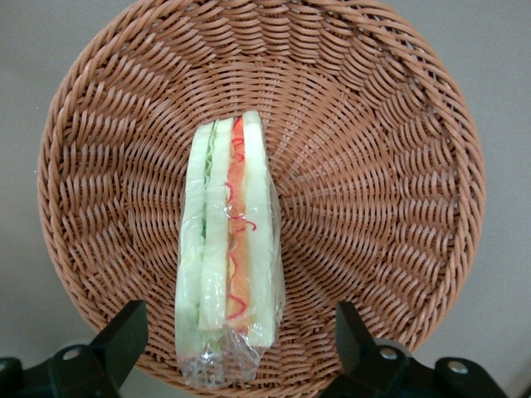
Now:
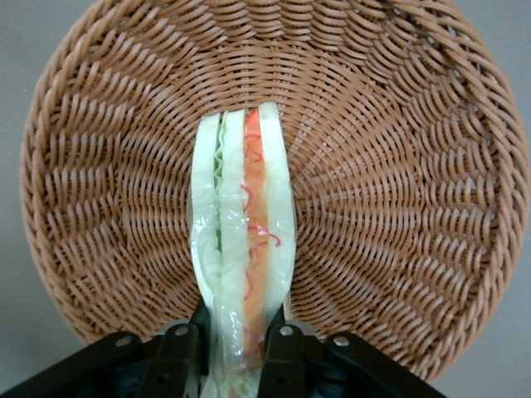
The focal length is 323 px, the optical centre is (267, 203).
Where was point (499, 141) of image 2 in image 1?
[455, 139]
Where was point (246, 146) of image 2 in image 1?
[233, 148]
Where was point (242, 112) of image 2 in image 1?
[231, 120]
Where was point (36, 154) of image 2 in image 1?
[52, 165]
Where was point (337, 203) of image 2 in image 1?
[320, 199]
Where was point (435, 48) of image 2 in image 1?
[396, 60]
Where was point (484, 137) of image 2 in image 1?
[443, 135]
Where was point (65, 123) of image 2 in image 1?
[75, 137]
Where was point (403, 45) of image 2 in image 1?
[370, 57]
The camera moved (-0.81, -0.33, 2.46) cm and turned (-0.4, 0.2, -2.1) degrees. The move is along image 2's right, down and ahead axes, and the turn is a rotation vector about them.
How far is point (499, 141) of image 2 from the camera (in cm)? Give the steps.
Match in image 1: (455, 139)
Lens distortion: small
Without the rotation = (455, 139) rotated by (0.4, -0.2, 2.1) degrees = (456, 144)
Shift in x = 456 - 499 = -43 px
Pixels from centre = 456 - 267 = 189 px
Depth = (focal length · move right - pixels from centre · move ahead) / shift = (323 · (-0.81) - 189 · 2.46) / (-43) = (-261.63 - 464.94) / (-43) = -726.57 / (-43) = 16.9 cm
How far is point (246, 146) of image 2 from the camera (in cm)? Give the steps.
Match in image 1: (233, 148)
Lens distortion: small
Without the rotation = (233, 148) rotated by (0.4, -0.2, 2.1) degrees = (234, 144)
Shift in x = 234 - 246 = -12 px
Pixels from centre = 234 - 267 = -33 px
Depth = (focal length · move right - pixels from centre · move ahead) / shift = (323 · (-0.81) - (-33) · 2.46) / (-12) = (-261.63 - (-81.18)) / (-12) = -180.45 / (-12) = 15.0 cm
